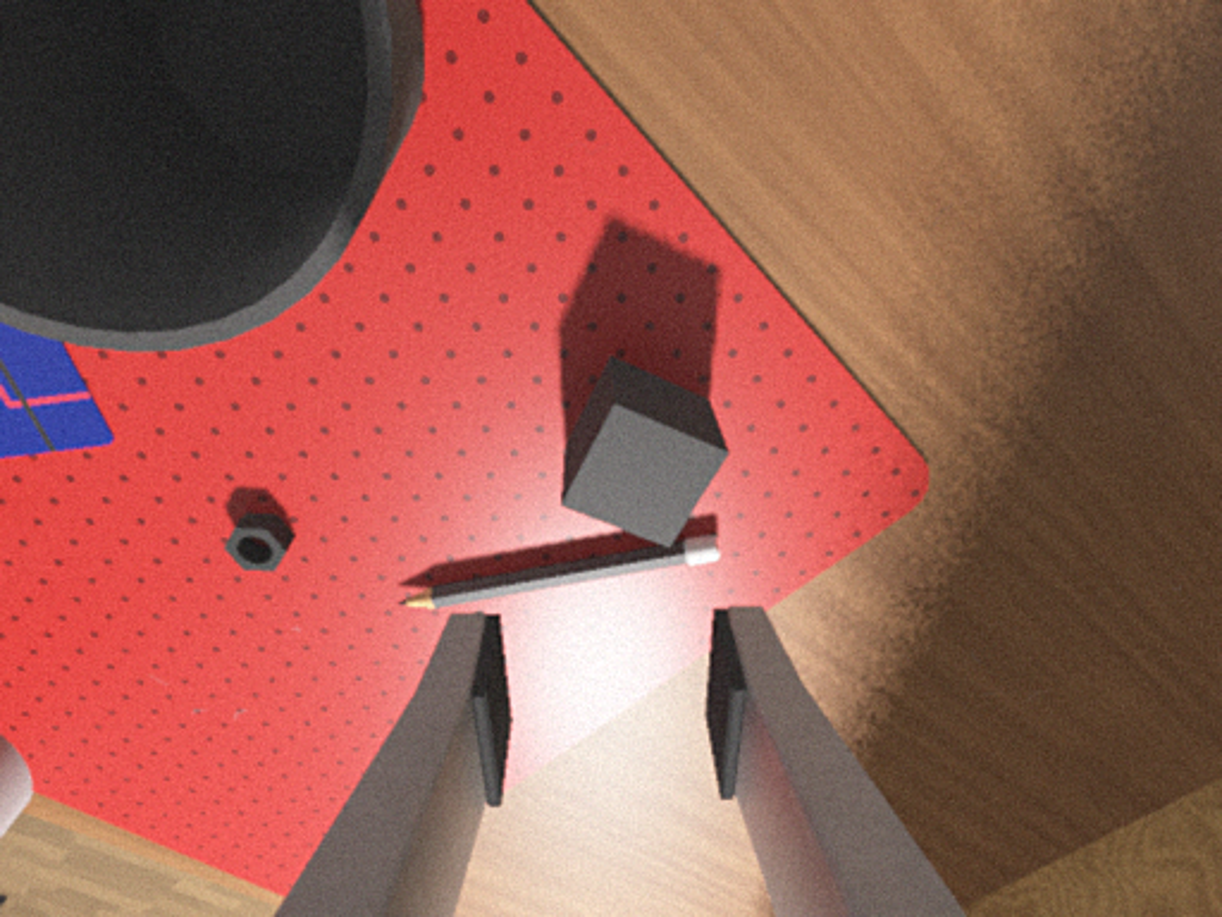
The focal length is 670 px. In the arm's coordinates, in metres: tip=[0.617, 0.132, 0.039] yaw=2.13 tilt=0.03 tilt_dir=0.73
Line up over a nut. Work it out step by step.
Nut: at (254, 550)
Where the gripper would land: (601, 466)
Error right in the image ≈ -0.109 m
Error up in the image ≈ -0.044 m
Image right, in the arm's axes = (cos(yaw), sin(yaw)) = (cos(2.13), sin(2.13)) = (-0.531, 0.848)
Image up, in the arm's axes = (-sin(yaw), cos(yaw)) = (-0.848, -0.531)
Move = error right × image right + error up × image up = -0.109 × (-0.531, 0.848) + (-0.044) × (-0.848, -0.531) = (0.095, -0.069) m
Goal = tip + move = (0.617, 0.132) + (0.095, -0.069) = (0.712, 0.063) m
Length of the move = √(0.095² + (-0.069)²) = 0.117 m
Lined up to begin with (within 0.02 m)? 0.117 ≥ 0.02, so no
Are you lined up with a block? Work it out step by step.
Block: at (640, 452)
Where the gripper would land: (601, 466)
Error right in the image ≈ 0.010 m
Error up in the image ≈ 0.004 m
Image right, in the arm's axes = (cos(yaw), sin(yaw)) = (cos(2.13), sin(2.13)) = (-0.531, 0.848)
Image up, in the arm's axes = (-sin(yaw), cos(yaw)) = (-0.848, -0.531)
Move = error right × image right + error up × image up = 0.010 × (-0.531, 0.848) + 0.004 × (-0.848, -0.531) = (-0.009, 0.006) m
Goal = tip + move = (0.617, 0.132) + (-0.009, 0.006) = (0.608, 0.138) m
Length of the move = √((-0.009)² + 0.006²) = 0.011 m
Lined up (within 0.02 m)? 0.011 < 0.02, so yes
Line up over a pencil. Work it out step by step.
Pencil: at (569, 574)
Where the gripper would land: (601, 466)
Error right in the image ≈ -0.011 m
Error up in the image ≈ -0.053 m
Image right, in the arm's axes = (cos(yaw), sin(yaw)) = (cos(2.13), sin(2.13)) = (-0.531, 0.848)
Image up, in the arm's axes = (-sin(yaw), cos(yaw)) = (-0.848, -0.531)
Move = error right × image right + error up × image up = -0.011 × (-0.531, 0.848) + (-0.053) × (-0.848, -0.531) = (0.051, 0.019) m
Goal = tip + move = (0.617, 0.132) + (0.051, 0.019) = (0.668, 0.151) m
Length of the move = √(0.051² + 0.019²) = 0.054 m
Lined up to begin with (within 0.02 m)? 0.054 ≥ 0.02, so no
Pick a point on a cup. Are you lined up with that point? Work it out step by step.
Cup: at (189, 158)
Where the gripper would land: (601, 466)
Error right in the image ≈ -0.085 m
Error up in the image ≈ 0.070 m
Image right, in the arm's axes = (cos(yaw), sin(yaw)) = (cos(2.13), sin(2.13)) = (-0.531, 0.848)
Image up, in the arm's axes = (-sin(yaw), cos(yaw)) = (-0.848, -0.531)
Move = error right × image right + error up × image up = -0.085 × (-0.531, 0.848) + 0.070 × (-0.848, -0.531) = (-0.014, -0.109) m
Goal = tip + move = (0.617, 0.132) + (-0.014, -0.109) = (0.603, 0.023) m
Length of the move = √((-0.014)² + (-0.109)²) = 0.110 m
Lined up (within 0.02 m)? 0.110 ≥ 0.02, so no
